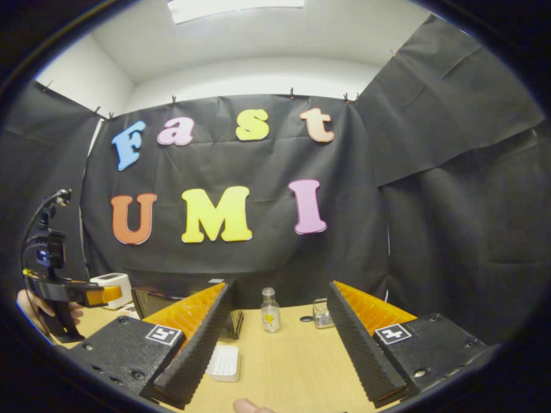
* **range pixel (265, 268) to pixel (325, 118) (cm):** 107.9
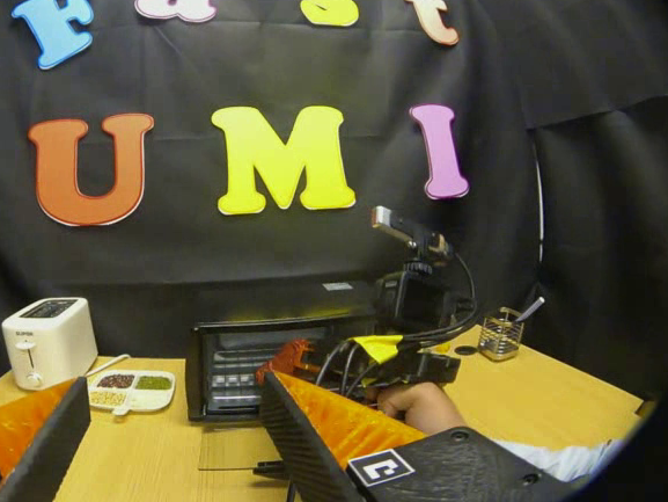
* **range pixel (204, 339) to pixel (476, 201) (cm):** 88.0
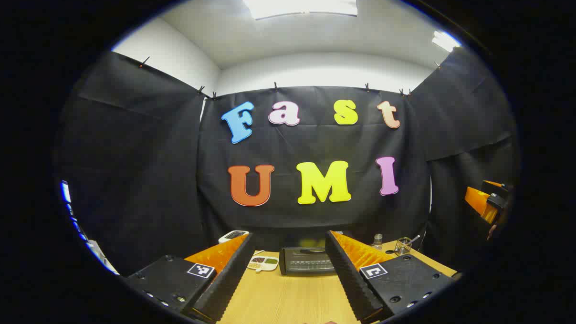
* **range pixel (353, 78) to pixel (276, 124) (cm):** 141.4
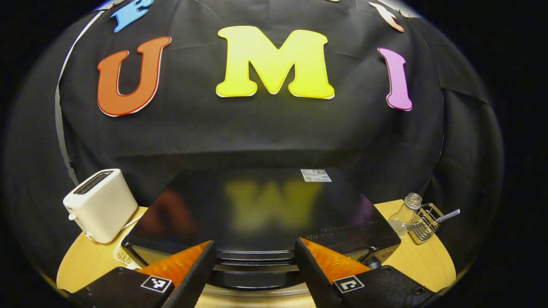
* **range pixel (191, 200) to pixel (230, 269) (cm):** 11.7
